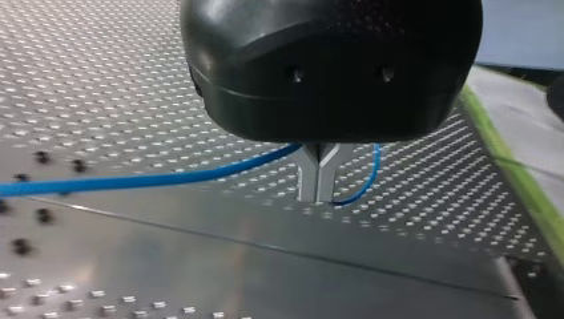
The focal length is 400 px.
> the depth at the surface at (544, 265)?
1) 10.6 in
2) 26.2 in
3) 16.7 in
3
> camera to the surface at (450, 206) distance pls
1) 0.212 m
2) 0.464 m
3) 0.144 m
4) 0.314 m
2
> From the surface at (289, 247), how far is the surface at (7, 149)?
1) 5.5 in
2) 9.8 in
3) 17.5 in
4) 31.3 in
2
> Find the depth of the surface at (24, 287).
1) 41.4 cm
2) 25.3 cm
2
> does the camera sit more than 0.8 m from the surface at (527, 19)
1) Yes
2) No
1
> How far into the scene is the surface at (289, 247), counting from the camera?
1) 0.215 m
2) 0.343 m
2
